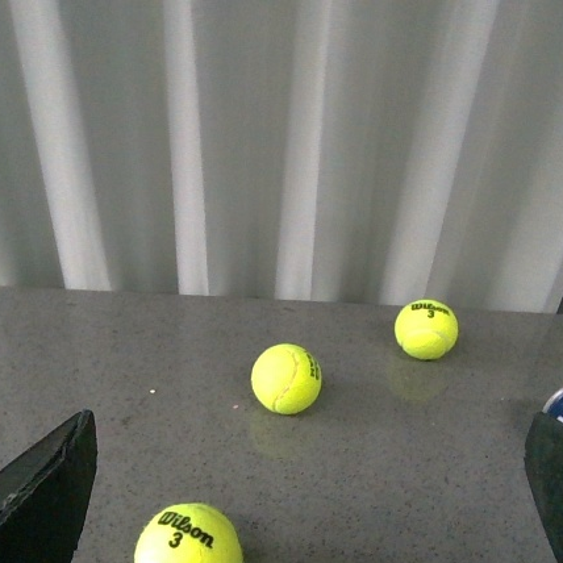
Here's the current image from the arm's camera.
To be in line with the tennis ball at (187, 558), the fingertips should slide 2.0 in to the left.
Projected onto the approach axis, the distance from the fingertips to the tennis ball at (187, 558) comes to 4.8 in.
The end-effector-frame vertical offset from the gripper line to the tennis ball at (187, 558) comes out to 8.1 in down.
